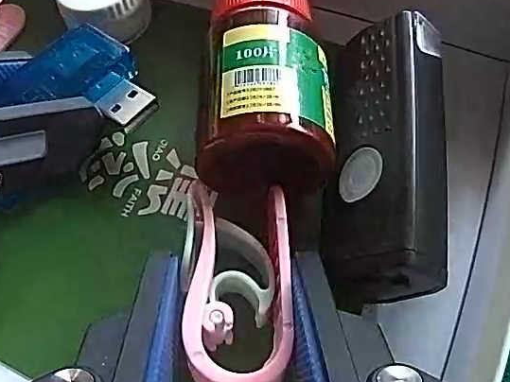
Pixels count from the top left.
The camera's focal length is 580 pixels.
Q: How wide do my fingers need to spread to hold the black remote (cm)? Answer in JSON.
A: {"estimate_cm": 2.4}
Q: How far back from the lens is the brown bottle (cm)? Answer in JSON.
A: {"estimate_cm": 12.2}
Q: Could you estimate how far the black remote is from the camera (cm)? Answer in JSON.
A: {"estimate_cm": 11.2}
